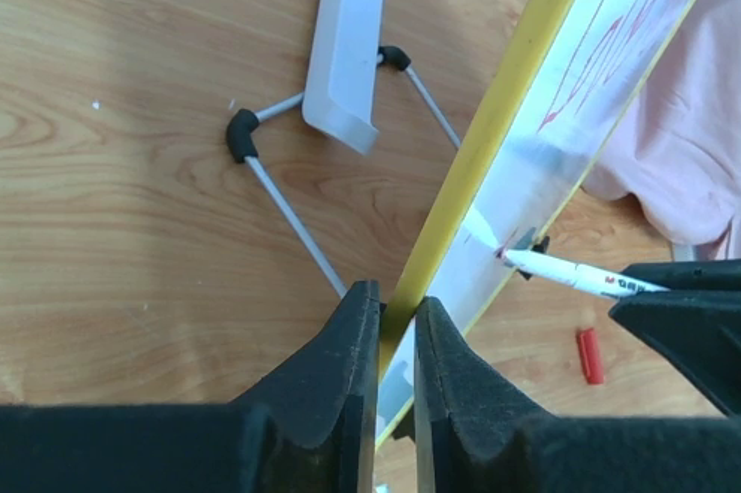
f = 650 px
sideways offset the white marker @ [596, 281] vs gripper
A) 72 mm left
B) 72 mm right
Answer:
B) 72 mm right
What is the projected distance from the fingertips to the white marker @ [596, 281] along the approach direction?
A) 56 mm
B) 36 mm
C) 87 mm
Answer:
A) 56 mm
